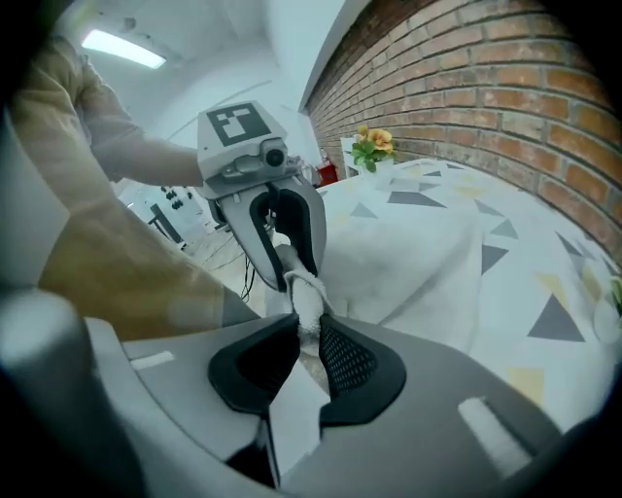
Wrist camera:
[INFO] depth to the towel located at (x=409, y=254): 168 millimetres
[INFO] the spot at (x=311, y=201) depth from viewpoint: 146 millimetres
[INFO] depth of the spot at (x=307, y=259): 125 millimetres
